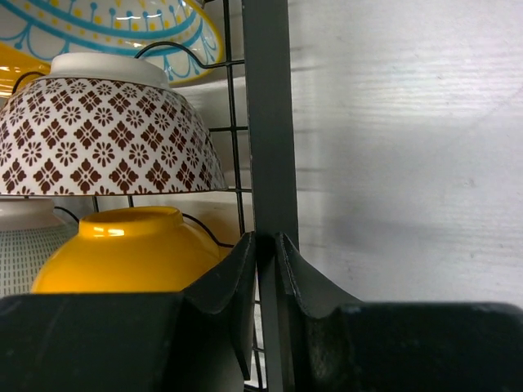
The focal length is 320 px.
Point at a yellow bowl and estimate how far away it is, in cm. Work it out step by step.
Position in the image: (139, 248)
Opposite edges: (58, 250), (217, 248)
Apparent span = √((217 − 58)² + (250 − 248)²) = 159 px
Actual span ≈ 7.6 cm
Distance = focal length × actual span ÷ apparent span = 320 × 7.6 ÷ 159 = 15.3 cm
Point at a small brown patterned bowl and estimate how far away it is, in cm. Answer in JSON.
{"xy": [99, 126], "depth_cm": 12.0}
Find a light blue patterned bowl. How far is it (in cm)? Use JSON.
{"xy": [82, 24], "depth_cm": 18.0}
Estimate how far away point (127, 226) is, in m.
0.147
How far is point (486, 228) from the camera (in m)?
0.162
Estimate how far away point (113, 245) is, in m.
0.144
